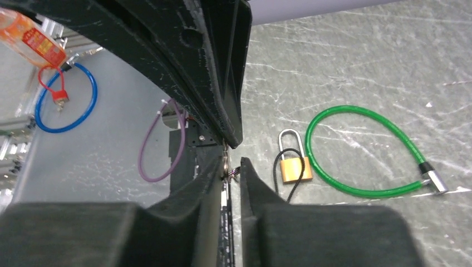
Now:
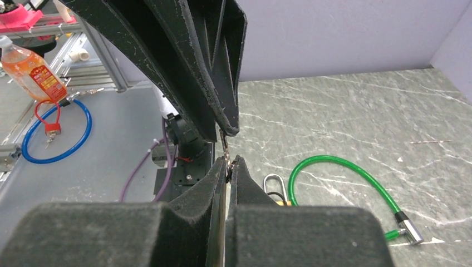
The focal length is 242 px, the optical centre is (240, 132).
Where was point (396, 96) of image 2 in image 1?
[429, 29]
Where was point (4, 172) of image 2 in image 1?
[25, 143]
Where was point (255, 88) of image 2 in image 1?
[265, 33]
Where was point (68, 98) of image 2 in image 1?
[68, 61]
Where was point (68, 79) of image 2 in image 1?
[64, 40]
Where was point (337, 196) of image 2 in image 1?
[356, 149]
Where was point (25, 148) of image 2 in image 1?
[39, 118]
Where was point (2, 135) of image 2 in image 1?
[14, 105]
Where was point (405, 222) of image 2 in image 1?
[430, 173]
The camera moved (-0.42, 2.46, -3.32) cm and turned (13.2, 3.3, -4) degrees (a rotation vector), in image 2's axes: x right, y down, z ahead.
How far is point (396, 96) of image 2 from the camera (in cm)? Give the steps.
In image 1: (429, 29)
Lens distortion: small
Without the rotation = (429, 29) rotated by (-13.2, -3.3, 4) degrees = (401, 104)
Shift in y = 104 − 96 = 8 px, too small to triangulate
Depth by eye ≈ 68.7 cm
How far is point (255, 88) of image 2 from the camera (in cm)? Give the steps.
In image 1: (265, 33)
Lens distortion: small
Without the rotation = (265, 33) rotated by (-13.2, -3.3, 4) degrees = (254, 95)
Shift in y = 95 − 88 = 7 px, too small to triangulate
Depth by eye ≈ 74.3 cm
